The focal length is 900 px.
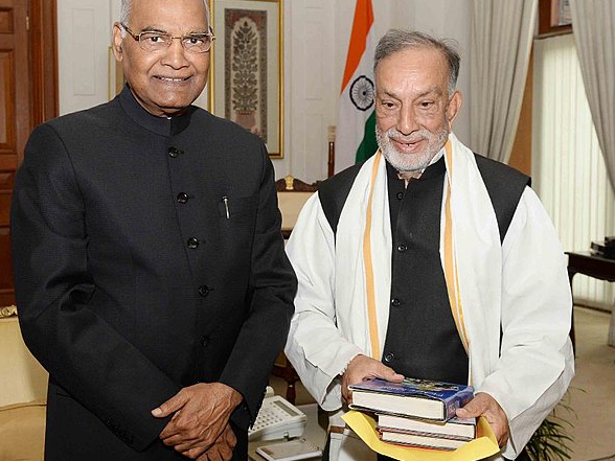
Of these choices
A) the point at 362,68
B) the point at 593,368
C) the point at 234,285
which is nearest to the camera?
the point at 234,285

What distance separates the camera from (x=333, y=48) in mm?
7751

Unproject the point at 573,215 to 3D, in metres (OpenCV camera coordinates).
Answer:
(2.32, -0.13, 7.82)

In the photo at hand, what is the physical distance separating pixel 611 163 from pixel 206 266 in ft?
16.1

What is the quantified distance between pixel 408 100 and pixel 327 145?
19.3ft

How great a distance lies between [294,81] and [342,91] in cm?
68

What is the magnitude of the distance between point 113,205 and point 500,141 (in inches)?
225

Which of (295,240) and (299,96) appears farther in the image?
(299,96)

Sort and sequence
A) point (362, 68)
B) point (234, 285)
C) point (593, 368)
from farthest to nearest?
point (362, 68) → point (593, 368) → point (234, 285)

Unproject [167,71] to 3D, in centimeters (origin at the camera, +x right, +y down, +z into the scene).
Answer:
(-28, -32, 180)

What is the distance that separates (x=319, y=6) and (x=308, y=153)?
125 cm

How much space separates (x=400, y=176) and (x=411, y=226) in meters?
0.14

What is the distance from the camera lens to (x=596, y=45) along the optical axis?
243 inches

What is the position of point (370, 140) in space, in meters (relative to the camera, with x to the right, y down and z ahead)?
(0.48, -0.69, 6.87)

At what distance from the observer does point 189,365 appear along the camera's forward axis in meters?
1.85

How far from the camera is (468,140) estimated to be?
7576mm

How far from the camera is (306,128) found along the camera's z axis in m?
7.74

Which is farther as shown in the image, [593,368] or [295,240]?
[593,368]

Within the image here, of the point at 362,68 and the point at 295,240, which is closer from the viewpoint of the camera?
the point at 295,240

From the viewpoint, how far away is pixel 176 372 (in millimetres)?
1841

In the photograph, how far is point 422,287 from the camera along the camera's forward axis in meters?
1.99

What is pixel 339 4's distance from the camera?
7741 mm

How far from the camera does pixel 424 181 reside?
2.09 meters
